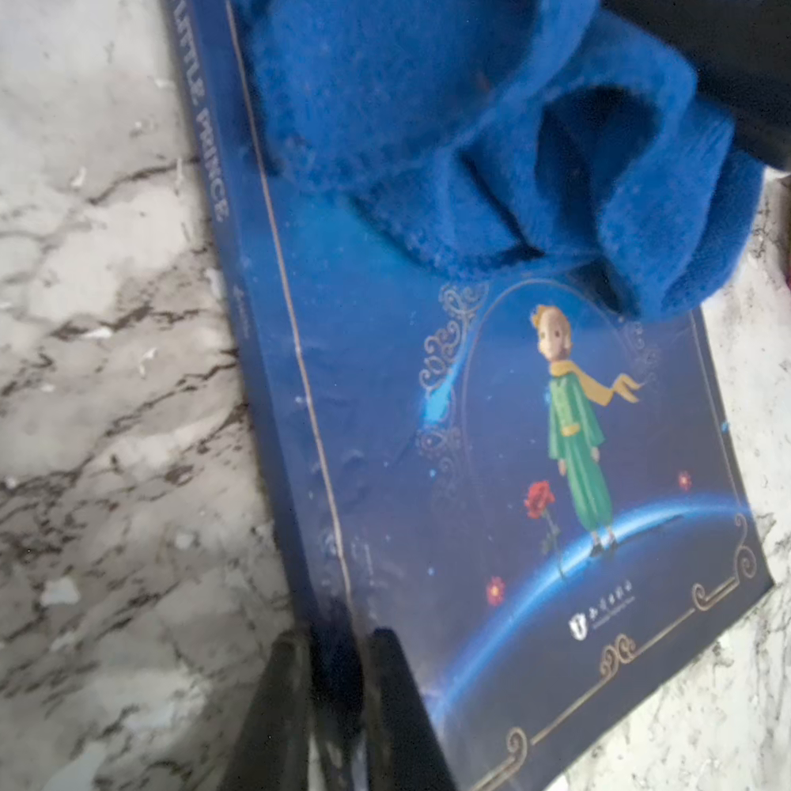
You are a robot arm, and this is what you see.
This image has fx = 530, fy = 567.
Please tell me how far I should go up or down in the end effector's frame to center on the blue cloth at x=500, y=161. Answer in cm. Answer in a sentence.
For the arm to point straight at the blue cloth at x=500, y=161, its up/down shift in the tool frame is 7.1 cm up.
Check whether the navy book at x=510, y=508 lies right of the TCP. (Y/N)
Y
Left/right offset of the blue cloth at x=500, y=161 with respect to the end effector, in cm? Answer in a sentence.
The side offset from the fingertips to the blue cloth at x=500, y=161 works out to 3.6 cm right.
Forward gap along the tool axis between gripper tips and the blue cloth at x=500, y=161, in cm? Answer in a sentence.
The fingertips would draw level with the blue cloth at x=500, y=161 after a forward move of 4.8 cm.
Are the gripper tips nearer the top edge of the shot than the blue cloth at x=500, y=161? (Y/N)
N.
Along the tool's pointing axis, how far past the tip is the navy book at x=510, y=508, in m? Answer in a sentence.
To be level with the navy book at x=510, y=508, the gripper must still advance 0.034 m.
